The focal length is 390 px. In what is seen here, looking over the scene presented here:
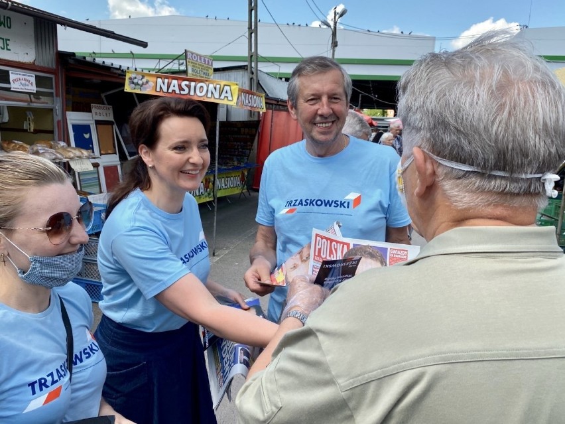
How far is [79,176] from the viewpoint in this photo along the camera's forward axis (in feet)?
23.1

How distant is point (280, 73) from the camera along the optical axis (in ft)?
90.2

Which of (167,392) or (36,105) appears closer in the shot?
(167,392)

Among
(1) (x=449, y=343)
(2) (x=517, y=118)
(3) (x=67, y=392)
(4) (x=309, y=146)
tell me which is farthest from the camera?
(4) (x=309, y=146)

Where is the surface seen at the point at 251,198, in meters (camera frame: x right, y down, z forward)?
(-0.96, -0.43, 12.06)

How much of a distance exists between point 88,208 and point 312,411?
203 cm

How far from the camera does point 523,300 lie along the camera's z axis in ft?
2.15

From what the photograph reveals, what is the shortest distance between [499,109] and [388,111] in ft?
179

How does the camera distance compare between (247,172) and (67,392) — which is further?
(247,172)

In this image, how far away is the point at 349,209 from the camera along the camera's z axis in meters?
2.05

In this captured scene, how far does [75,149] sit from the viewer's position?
579cm

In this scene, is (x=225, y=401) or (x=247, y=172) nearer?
(x=225, y=401)

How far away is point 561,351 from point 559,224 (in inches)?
221

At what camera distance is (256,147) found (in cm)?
1297

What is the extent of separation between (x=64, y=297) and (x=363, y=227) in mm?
1403

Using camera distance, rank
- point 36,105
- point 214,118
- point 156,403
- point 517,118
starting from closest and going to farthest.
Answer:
point 517,118 < point 156,403 < point 36,105 < point 214,118

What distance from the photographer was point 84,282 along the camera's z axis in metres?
4.55

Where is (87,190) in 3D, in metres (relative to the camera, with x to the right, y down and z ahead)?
(-3.58, -0.39, 7.22)

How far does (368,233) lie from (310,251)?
556mm

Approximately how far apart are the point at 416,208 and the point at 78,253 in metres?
1.34

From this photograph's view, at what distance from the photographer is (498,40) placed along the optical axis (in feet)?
2.99

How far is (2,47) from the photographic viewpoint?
5309 mm

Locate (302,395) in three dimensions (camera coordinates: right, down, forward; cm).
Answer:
(4, 34, 73)
